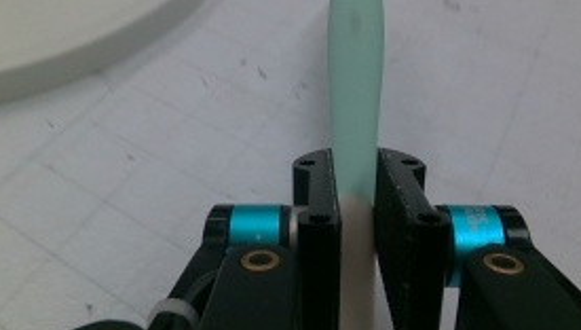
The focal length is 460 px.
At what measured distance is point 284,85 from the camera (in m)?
0.169

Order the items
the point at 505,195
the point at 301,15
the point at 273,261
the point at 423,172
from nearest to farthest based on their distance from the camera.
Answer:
1. the point at 273,261
2. the point at 423,172
3. the point at 505,195
4. the point at 301,15

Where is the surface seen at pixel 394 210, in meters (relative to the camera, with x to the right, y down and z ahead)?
(0.019, 0.008, 0.085)

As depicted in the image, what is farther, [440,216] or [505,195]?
[505,195]

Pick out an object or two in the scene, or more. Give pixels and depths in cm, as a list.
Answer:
- mint spatula (360,72): 12.0 cm

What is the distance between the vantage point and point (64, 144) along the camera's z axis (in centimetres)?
15.0

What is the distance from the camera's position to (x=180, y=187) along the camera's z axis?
0.141m

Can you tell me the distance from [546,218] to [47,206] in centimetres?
14.9

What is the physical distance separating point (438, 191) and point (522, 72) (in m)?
0.072

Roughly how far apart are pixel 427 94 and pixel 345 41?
5.1cm

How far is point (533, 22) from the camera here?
0.196 metres

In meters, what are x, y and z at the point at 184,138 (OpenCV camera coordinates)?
(-0.034, -0.009, 0.152)

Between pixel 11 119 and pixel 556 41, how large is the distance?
0.693 ft

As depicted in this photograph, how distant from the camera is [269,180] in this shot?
143 mm

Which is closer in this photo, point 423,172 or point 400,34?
point 423,172

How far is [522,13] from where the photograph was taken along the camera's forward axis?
0.657ft

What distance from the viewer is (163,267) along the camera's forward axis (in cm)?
12.5

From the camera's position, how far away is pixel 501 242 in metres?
0.077
